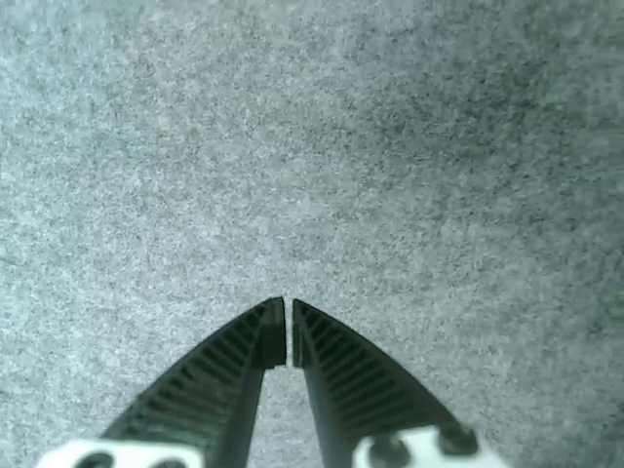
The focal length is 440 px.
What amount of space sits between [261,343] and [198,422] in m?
0.034

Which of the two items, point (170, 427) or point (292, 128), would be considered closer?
point (170, 427)

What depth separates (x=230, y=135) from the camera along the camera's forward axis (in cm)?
20.8

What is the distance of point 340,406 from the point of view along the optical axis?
3.42 inches

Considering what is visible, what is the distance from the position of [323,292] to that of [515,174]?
10.6 centimetres

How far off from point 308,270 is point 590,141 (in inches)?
5.52

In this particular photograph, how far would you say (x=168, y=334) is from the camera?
0.237m

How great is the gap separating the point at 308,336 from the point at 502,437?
175 millimetres

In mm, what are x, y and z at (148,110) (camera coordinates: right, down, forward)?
(-76, -59, 208)

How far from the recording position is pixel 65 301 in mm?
237

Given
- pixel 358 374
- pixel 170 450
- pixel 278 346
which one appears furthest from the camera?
pixel 278 346

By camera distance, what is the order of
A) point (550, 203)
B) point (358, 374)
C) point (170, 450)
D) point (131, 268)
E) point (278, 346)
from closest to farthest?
point (170, 450) → point (358, 374) → point (278, 346) → point (550, 203) → point (131, 268)

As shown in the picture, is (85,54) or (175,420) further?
(85,54)

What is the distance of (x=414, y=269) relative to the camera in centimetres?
21.6

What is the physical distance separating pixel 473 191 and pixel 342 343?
0.417ft

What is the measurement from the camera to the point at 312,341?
110 millimetres

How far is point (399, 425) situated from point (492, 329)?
159 millimetres

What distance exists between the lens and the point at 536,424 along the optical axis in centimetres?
22.9

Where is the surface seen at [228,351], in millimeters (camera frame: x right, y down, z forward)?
(-19, 27, 103)

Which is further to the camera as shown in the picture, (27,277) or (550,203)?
(27,277)

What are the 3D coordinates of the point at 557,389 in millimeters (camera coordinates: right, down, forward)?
(125, 79, 224)

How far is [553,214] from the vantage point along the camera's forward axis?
204 mm

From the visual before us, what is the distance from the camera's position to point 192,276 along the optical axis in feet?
0.746
